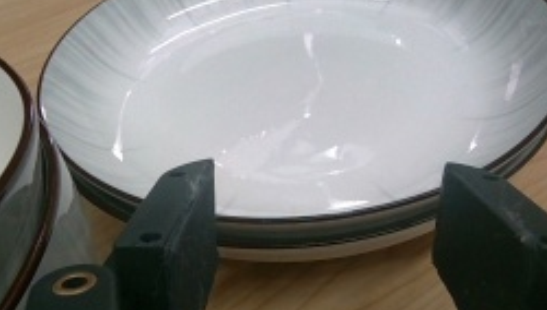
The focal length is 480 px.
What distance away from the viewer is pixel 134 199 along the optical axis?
4.29 inches

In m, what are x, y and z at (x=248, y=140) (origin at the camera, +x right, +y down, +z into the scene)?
(-0.009, -0.005, 0.174)

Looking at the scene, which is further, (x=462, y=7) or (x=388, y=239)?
(x=462, y=7)

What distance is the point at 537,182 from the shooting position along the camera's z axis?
0.158m

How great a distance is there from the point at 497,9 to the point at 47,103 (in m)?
0.168

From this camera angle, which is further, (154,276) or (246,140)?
(246,140)

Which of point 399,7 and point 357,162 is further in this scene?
point 399,7

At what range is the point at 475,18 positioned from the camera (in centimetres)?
19.4

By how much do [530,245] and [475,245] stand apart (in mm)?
15

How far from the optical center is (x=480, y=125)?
164mm

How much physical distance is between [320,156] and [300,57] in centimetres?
6.5

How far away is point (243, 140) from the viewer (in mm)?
175

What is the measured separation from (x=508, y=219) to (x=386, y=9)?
6.64 inches

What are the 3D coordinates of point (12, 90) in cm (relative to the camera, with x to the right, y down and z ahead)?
(-5.2, -1.3, 9.6)

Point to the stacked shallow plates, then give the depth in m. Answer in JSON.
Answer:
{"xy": [313, 75], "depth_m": 0.203}

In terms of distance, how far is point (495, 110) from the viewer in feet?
0.540

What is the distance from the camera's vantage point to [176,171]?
0.093 meters

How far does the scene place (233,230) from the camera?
11.1cm
